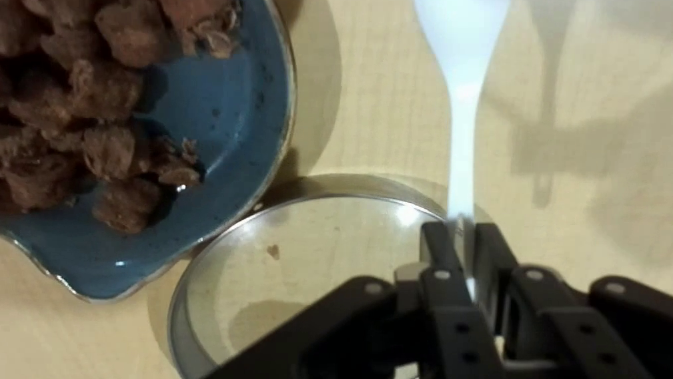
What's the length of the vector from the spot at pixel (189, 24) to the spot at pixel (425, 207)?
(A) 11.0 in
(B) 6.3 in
B
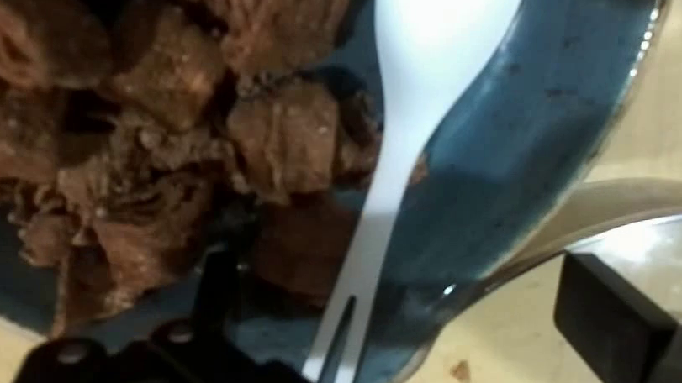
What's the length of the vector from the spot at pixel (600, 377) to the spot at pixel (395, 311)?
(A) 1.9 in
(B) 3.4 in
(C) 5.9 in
A
